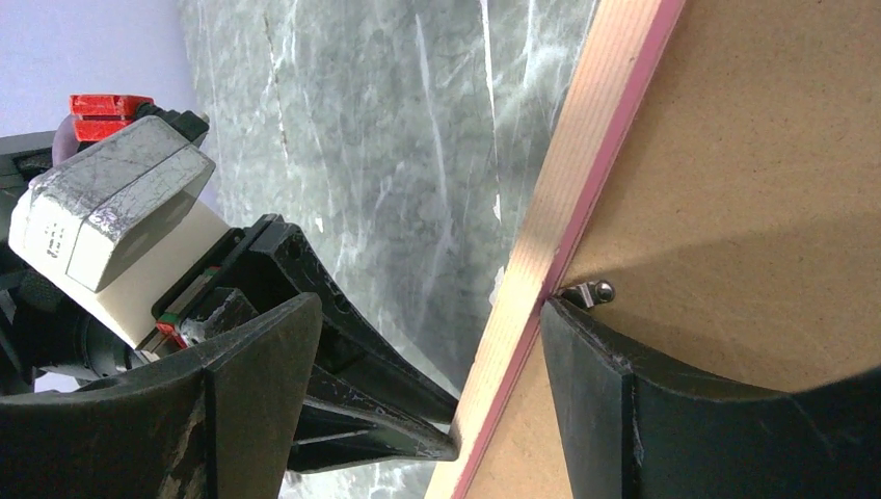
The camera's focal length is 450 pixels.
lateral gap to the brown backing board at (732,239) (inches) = right: 2.9
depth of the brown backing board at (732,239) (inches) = 4.2
